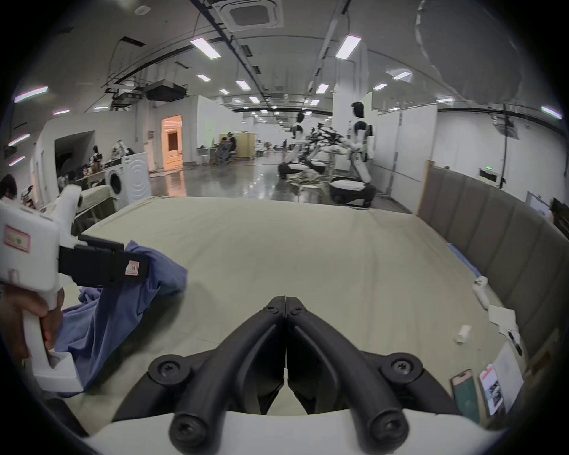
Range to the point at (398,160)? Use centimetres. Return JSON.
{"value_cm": 249.1}

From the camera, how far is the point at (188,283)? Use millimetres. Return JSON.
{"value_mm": 358}

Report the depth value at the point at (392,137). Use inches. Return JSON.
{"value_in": 101.7}

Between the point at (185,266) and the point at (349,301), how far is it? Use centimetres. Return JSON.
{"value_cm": 43.3}

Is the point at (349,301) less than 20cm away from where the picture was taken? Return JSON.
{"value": false}

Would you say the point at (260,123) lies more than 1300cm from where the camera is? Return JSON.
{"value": false}

